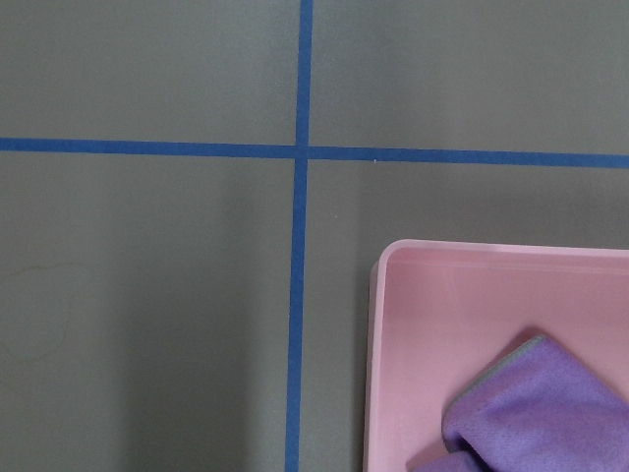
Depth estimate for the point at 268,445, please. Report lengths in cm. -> 33.7 cm
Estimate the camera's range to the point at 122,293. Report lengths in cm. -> 34.3 cm
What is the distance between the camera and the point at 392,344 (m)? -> 0.340 m
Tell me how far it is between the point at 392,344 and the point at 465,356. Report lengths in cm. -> 5.6 cm
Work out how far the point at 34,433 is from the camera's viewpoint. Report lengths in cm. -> 33.6 cm
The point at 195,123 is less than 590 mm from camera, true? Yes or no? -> Yes
